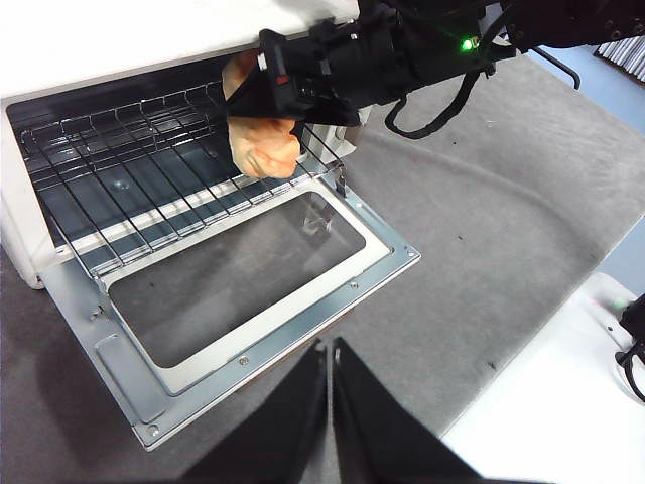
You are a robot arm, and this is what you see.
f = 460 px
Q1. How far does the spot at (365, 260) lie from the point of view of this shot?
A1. 44.1 centimetres.

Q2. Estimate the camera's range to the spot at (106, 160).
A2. 45.4 centimetres.

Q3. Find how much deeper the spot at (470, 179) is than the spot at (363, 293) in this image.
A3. 20.7 centimetres.

